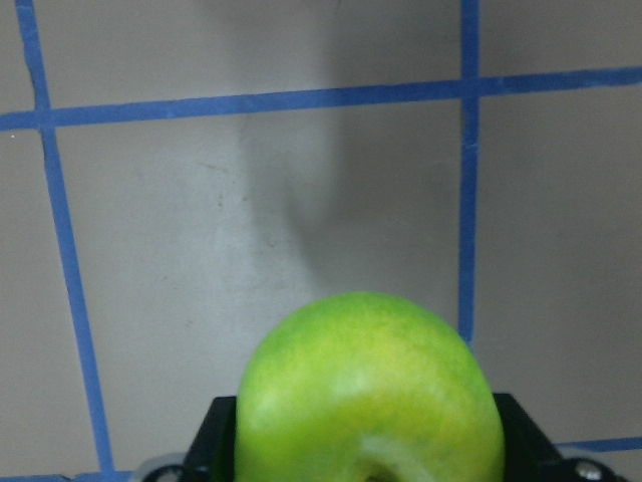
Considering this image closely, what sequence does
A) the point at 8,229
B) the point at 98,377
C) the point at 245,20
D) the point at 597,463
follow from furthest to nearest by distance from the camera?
the point at 98,377
the point at 8,229
the point at 245,20
the point at 597,463

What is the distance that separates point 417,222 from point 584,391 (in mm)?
162

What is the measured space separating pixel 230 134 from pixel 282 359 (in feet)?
0.56

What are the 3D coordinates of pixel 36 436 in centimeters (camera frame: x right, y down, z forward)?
(-19.0, 12.8, 30.7)

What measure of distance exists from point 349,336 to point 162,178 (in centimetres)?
18.7

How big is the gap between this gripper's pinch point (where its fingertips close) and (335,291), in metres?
0.13

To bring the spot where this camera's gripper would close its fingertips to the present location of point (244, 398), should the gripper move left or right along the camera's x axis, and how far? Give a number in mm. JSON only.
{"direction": "left", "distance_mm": 35}

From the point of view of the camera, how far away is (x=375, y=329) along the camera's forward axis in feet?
0.42

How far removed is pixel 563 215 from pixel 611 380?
0.390 feet

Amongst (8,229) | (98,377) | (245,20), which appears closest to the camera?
(245,20)

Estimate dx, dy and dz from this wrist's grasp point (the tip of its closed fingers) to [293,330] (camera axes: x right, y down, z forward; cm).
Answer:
(-2.1, -3.2, -2.6)

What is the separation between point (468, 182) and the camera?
274 millimetres

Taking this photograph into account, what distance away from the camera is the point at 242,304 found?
0.29m

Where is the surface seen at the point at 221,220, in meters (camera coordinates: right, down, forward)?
(-0.061, -0.013, 0.277)

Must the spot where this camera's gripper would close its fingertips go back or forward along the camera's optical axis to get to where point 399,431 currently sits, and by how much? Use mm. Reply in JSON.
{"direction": "back", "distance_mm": 42}

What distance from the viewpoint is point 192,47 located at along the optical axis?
0.25m

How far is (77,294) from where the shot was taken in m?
0.28

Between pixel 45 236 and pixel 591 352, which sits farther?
pixel 591 352

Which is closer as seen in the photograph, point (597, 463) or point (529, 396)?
point (597, 463)

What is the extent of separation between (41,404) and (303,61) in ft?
0.89

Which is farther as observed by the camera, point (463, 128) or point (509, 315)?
point (509, 315)

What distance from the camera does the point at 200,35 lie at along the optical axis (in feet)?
0.83

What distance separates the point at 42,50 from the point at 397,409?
26.4 cm

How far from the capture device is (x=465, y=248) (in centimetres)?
28.3

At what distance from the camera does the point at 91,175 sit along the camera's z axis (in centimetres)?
26.9

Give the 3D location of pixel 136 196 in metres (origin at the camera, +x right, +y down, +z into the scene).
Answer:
(-0.109, -0.027, 0.272)

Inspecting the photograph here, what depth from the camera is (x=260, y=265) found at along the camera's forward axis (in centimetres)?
28.3
